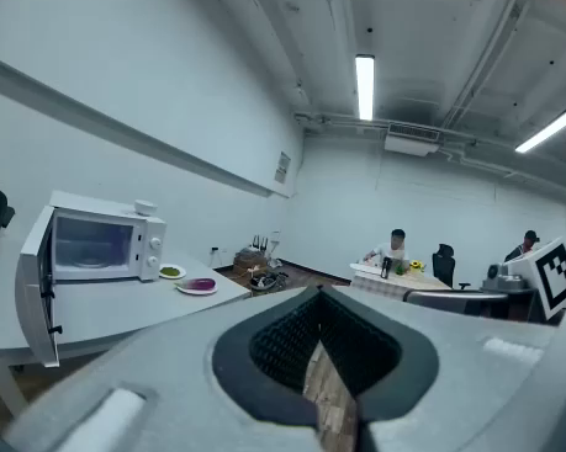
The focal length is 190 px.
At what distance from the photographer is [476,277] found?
246.0cm

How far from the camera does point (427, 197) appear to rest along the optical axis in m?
2.900

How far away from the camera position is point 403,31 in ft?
3.539

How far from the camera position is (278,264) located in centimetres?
376.1

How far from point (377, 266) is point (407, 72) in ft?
8.596

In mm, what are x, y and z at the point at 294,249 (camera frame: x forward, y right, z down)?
(3975, 226, 498)

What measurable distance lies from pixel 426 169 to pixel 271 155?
3.026 meters

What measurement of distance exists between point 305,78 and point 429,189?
3074 mm

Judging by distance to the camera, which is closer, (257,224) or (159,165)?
(159,165)

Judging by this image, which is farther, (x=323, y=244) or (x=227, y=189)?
(x=323, y=244)

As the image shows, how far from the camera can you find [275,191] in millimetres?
3452

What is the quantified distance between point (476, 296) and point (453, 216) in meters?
3.997

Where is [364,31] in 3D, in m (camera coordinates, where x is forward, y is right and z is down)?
(1.294, 0.827, -2.212)

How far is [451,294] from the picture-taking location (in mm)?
131

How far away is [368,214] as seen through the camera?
3378 mm

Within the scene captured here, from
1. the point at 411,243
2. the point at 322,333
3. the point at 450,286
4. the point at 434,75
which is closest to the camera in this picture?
the point at 322,333

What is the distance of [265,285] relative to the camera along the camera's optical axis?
2603mm
